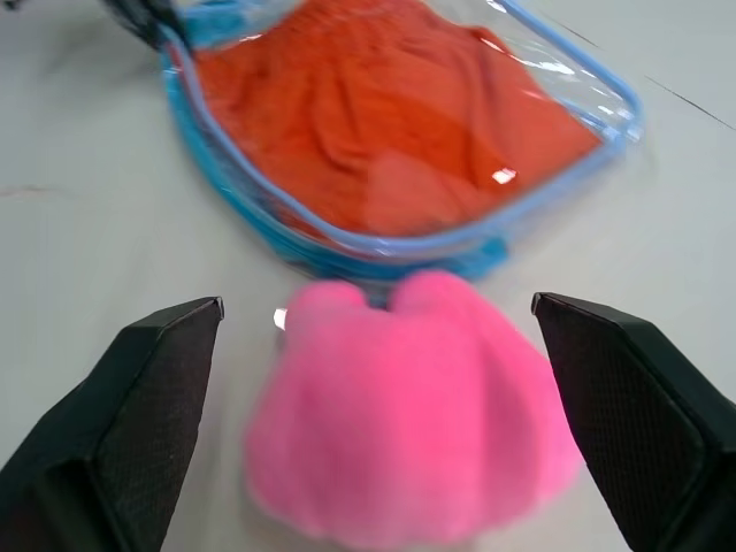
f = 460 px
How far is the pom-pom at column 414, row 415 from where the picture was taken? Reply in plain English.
Measured from the camera, the pom-pom at column 414, row 415 is 11 centimetres away.
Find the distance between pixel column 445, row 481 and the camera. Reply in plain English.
Pixel column 445, row 481 sits 11 centimetres from the camera.
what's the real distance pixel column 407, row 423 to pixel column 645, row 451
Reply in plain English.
Measured point to point, pixel column 407, row 423 and pixel column 645, row 451 are 6 centimetres apart.
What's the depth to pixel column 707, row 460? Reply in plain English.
Along the camera's viewing axis, pixel column 707, row 460 is 6 centimetres out.
